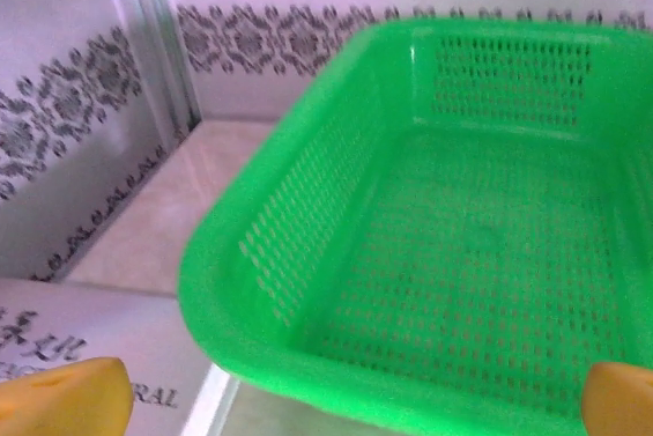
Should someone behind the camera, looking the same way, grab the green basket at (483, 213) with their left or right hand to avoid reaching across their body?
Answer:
Right.
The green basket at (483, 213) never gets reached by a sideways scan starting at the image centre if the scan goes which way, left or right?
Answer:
Left.
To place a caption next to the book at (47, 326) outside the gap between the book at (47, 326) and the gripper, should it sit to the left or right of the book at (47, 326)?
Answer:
Left.
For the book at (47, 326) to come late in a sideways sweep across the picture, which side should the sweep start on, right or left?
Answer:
Right.
